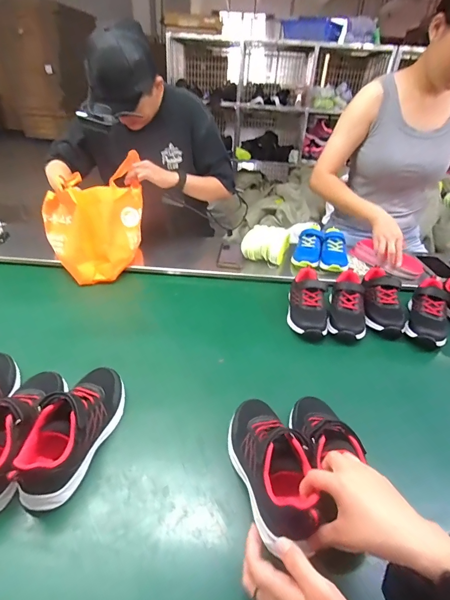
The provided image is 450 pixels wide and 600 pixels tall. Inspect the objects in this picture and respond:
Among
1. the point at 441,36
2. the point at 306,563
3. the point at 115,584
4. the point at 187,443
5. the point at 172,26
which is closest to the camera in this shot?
the point at 306,563

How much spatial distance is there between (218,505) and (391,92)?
40.71 inches

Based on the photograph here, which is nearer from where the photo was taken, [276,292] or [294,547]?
[294,547]

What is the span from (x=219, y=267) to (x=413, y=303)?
50.4cm

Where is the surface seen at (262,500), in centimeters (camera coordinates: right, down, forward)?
(4.6, 24.6, 41.4)

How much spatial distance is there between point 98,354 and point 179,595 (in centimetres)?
41.7

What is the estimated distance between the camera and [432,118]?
2.885 feet

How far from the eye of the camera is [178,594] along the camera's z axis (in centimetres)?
36.7

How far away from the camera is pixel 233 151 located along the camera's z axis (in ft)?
8.876

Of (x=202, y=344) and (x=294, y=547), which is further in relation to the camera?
(x=202, y=344)

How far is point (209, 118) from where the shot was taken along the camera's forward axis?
0.989m

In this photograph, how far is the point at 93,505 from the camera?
0.440 metres

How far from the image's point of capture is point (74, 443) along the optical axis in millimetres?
450

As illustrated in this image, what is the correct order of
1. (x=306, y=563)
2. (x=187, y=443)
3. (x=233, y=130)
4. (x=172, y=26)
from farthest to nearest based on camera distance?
(x=233, y=130) > (x=172, y=26) > (x=187, y=443) > (x=306, y=563)

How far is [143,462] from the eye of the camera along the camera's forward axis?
0.492 meters

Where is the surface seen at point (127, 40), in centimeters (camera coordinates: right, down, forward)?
(-22.1, -58.7, 76.4)

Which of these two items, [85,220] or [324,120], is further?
[324,120]

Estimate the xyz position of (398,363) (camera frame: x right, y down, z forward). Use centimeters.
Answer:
(37.0, 13.6, 72.0)

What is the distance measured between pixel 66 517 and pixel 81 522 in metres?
0.023

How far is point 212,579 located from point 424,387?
1.798ft

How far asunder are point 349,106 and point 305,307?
622 mm

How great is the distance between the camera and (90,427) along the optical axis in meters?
0.480

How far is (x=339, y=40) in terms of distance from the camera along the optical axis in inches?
89.79
